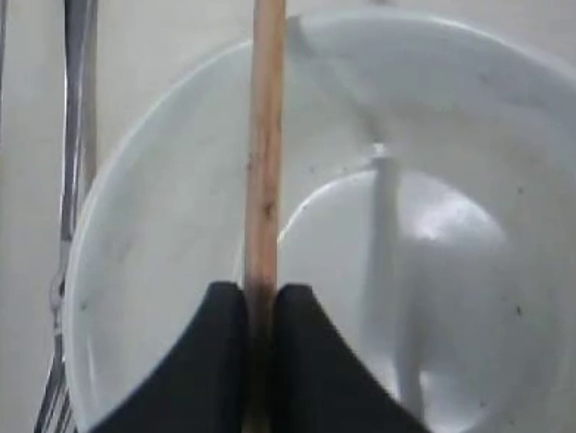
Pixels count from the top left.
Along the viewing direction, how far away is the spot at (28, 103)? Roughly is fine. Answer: 23 cm
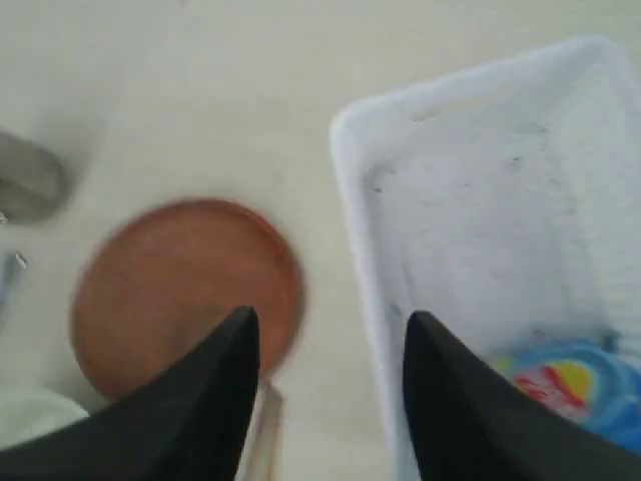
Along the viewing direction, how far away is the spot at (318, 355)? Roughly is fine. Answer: 32 cm
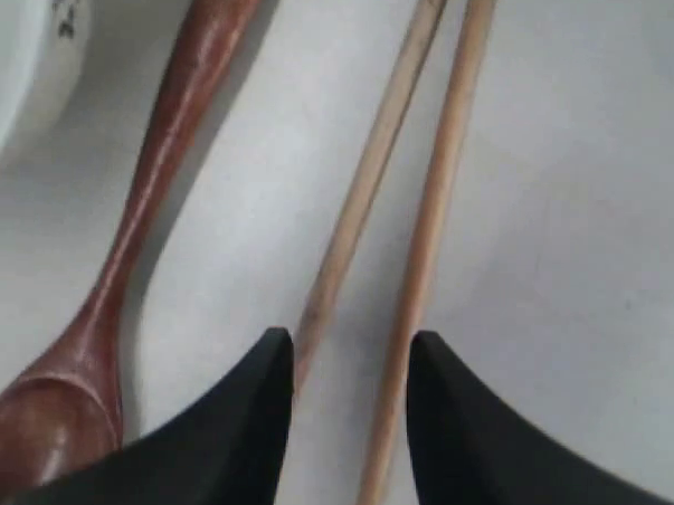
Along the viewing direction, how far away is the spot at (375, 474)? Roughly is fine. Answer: 15 cm
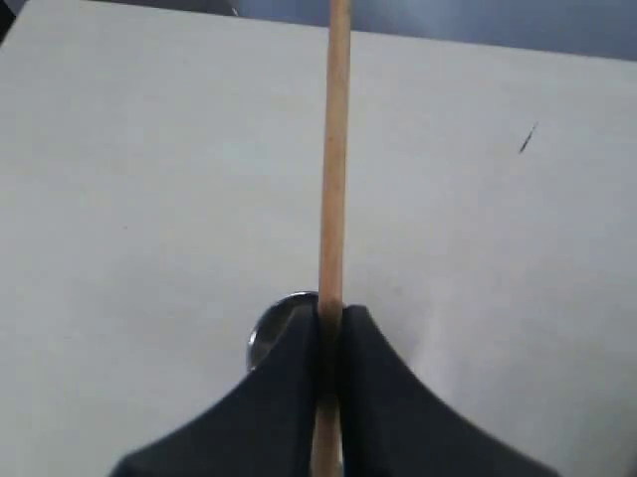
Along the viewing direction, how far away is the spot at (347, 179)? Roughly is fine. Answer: 37 cm
